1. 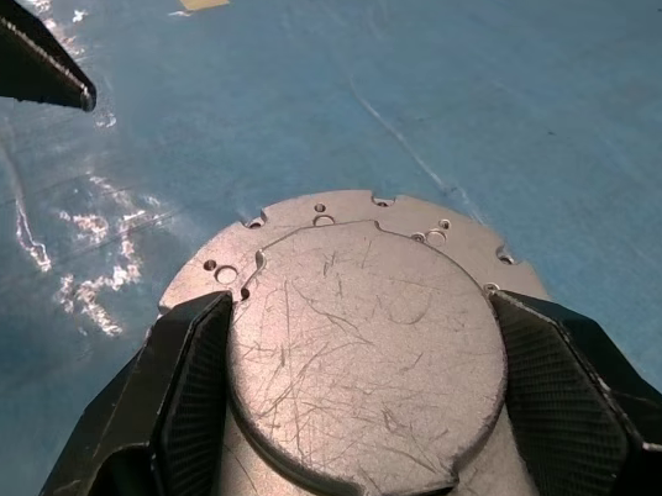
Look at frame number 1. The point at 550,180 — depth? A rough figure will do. 8 inches
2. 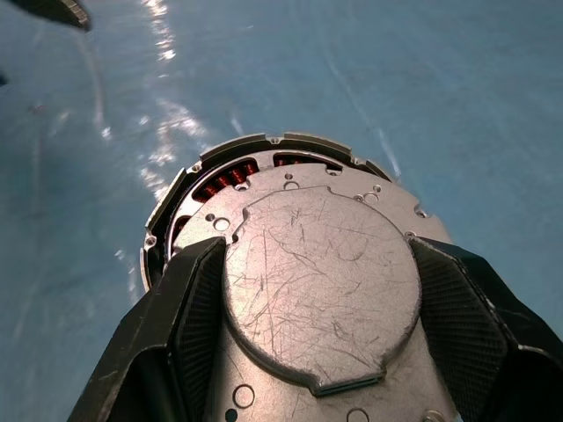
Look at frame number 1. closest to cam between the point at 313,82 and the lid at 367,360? the lid at 367,360
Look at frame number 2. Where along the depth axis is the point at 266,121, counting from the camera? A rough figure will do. 7 inches
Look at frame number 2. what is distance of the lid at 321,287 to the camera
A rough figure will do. 3 inches
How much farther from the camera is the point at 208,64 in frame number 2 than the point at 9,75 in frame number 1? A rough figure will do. 4 inches
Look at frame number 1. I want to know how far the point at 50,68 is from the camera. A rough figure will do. 4 inches
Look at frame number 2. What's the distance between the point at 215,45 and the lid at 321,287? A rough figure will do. 8 inches
